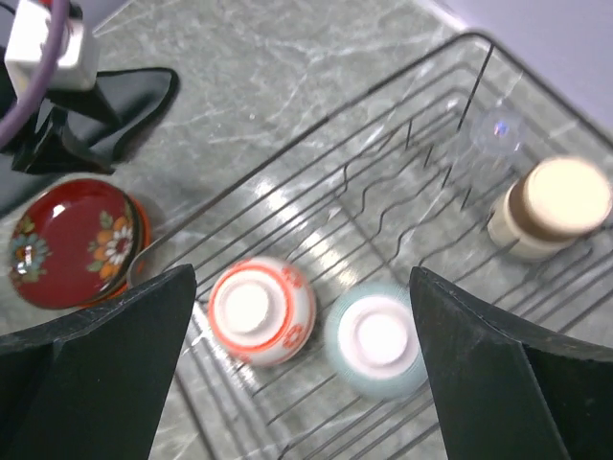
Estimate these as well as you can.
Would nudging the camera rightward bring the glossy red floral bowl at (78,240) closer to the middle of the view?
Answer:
no
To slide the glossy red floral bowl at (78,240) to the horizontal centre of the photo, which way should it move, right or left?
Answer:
right
